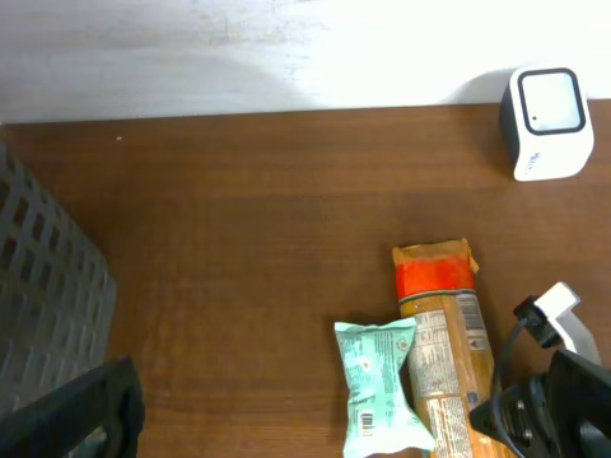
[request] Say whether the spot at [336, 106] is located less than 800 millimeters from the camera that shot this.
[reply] Yes
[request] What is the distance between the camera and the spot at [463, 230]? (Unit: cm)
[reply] 49.6 centimeters
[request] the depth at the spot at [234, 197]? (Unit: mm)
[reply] 569 millimeters
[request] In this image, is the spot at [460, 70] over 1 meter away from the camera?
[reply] No
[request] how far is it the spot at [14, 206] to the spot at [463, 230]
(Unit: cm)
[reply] 44.7 centimeters
